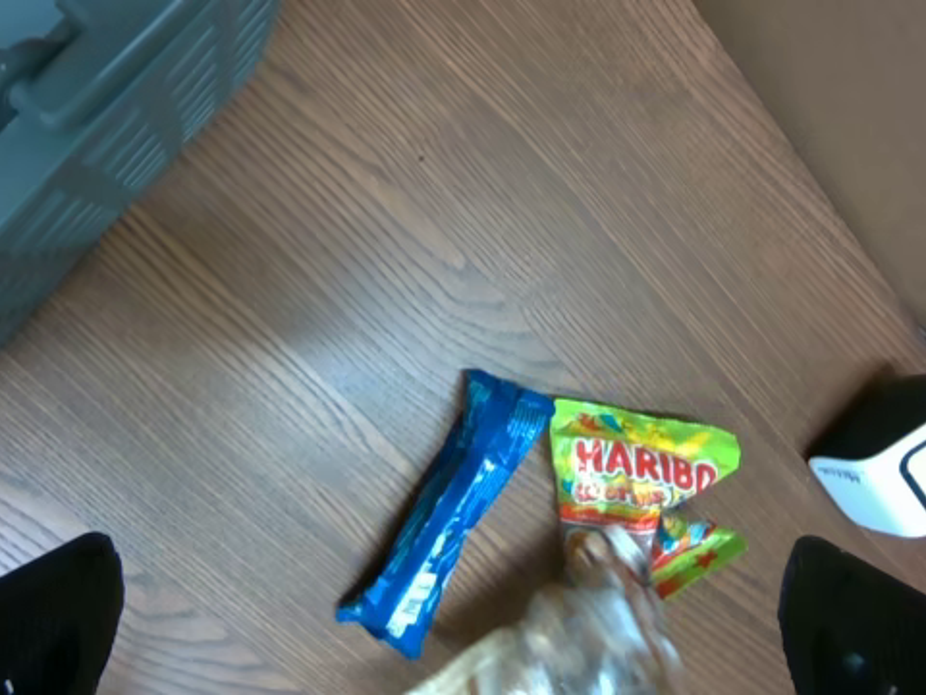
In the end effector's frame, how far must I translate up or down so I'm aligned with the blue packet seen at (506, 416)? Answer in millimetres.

Down by 136 mm.

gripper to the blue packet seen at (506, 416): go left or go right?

Right.

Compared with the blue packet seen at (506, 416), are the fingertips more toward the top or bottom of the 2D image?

Bottom.

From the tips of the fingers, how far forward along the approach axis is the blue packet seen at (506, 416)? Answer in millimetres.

About 262 mm.

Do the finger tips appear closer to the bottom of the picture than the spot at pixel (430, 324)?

Yes.

